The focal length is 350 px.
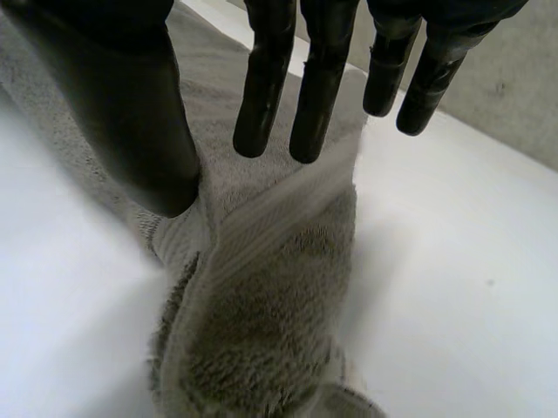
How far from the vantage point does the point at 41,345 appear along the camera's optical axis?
0.770 feet

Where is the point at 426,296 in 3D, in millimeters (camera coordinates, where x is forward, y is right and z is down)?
(328, 145, 87)

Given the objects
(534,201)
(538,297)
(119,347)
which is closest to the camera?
(119,347)

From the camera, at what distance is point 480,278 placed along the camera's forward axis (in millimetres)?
355

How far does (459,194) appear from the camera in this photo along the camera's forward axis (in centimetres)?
44.3

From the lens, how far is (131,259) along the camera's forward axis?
0.942 feet

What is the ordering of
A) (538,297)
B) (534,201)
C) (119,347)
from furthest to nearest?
(534,201) → (538,297) → (119,347)

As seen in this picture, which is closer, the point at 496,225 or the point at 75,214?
the point at 75,214

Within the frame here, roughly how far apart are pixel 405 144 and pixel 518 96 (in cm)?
23.2

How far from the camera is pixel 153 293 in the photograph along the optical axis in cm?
27.3

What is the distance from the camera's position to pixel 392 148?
477 millimetres

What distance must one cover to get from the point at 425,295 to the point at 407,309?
1.09 inches

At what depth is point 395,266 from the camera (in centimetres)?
34.5

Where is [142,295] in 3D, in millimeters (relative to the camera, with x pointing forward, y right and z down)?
(270, -105, 71)

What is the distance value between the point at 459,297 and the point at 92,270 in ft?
1.097

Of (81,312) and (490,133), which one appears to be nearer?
(81,312)

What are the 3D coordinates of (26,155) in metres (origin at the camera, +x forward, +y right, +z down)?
(0.331, -0.243, -0.049)

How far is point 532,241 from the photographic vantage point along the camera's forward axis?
40.8 centimetres

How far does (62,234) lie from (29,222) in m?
0.030

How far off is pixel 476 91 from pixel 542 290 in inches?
14.56

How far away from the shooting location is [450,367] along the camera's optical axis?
0.285 metres

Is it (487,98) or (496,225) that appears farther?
(487,98)

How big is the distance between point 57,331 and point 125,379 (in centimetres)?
6.1
